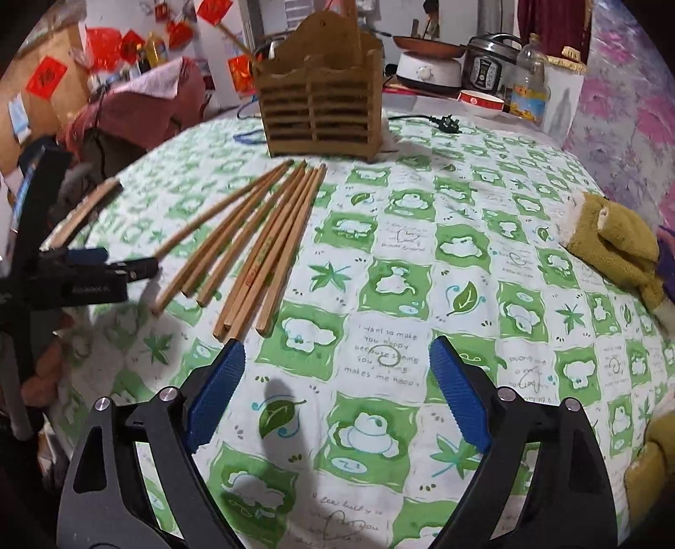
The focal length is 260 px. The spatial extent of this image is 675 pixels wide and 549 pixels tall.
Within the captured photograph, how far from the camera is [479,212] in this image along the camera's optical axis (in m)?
0.21

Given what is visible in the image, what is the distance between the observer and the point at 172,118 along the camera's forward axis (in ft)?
4.48

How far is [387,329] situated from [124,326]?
19.0 centimetres

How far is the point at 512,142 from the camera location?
354mm

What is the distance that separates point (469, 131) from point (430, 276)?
0.36 meters

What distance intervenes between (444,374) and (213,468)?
11.7 cm

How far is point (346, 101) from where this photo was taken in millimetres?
242

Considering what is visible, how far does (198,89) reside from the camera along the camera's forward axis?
1416mm

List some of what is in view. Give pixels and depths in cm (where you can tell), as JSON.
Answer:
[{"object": "yellow-green cloth", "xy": [611, 245]}, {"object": "power plug", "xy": [446, 124], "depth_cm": 36.4}]

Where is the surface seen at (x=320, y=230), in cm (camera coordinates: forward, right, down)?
(20.4, -1.3, -3.1)

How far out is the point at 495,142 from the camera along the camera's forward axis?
34.5cm

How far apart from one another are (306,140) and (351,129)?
0.194 ft

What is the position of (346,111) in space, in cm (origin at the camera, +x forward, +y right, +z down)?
(25.2, 1.0, -17.8)

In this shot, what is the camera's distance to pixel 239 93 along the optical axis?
1619 millimetres

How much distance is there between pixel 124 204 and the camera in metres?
0.28

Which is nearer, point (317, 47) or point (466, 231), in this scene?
point (466, 231)

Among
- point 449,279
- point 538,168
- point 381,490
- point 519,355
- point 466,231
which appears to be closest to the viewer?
point 381,490

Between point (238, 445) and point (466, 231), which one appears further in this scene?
point (466, 231)
